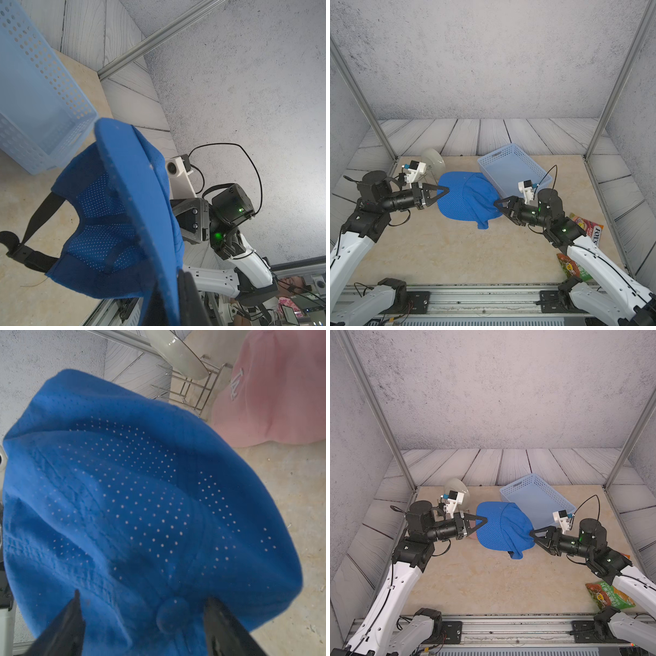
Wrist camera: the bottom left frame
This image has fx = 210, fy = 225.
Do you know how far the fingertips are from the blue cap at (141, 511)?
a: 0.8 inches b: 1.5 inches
b
